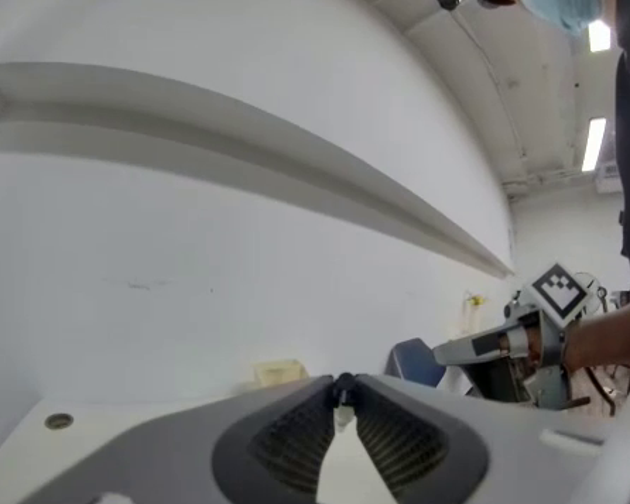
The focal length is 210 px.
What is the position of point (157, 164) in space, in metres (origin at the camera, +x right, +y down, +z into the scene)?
(-0.397, -0.226, 0.466)

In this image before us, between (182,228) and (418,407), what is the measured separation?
575 mm

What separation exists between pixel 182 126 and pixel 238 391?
2.389 ft

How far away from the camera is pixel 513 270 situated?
2.553m

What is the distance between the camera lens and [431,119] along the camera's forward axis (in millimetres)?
1100

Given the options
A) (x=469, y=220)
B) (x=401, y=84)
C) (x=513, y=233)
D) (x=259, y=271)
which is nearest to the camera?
(x=259, y=271)

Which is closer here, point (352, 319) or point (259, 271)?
point (259, 271)

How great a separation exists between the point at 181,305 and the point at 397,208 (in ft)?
3.076

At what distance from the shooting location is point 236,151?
586 millimetres

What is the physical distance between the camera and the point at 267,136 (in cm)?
56.6

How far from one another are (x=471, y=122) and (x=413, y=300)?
2.382m

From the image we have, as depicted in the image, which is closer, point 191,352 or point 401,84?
point 191,352

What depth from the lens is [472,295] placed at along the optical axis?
1.544m

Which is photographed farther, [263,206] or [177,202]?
[263,206]

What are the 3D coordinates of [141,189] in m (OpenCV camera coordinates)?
(-0.418, -0.157, 0.442)

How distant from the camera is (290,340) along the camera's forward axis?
605 millimetres

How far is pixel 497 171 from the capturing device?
2.617 meters

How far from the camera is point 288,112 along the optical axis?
509 millimetres

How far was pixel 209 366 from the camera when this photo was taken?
470 mm

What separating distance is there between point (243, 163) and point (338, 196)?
353 millimetres

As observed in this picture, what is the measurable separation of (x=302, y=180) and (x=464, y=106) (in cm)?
238.9

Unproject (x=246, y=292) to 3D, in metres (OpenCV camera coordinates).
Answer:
(-0.185, 0.108, 0.557)

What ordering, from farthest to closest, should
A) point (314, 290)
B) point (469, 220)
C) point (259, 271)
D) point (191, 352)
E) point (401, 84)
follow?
1. point (469, 220)
2. point (401, 84)
3. point (314, 290)
4. point (259, 271)
5. point (191, 352)
